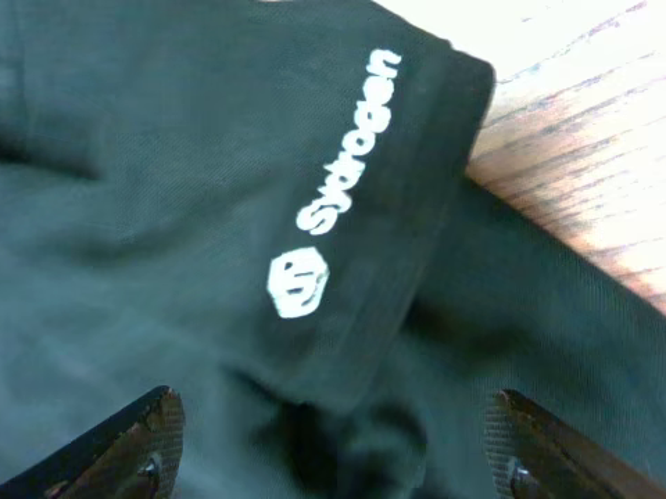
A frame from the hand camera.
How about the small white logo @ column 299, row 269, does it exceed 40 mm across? No.
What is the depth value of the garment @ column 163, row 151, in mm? It's roughly 150 mm from the lens.
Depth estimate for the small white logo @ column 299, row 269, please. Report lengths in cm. Estimated at 14.5 cm.
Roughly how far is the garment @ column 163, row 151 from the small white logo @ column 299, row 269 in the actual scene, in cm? Roughly 6.1 cm in a straight line.
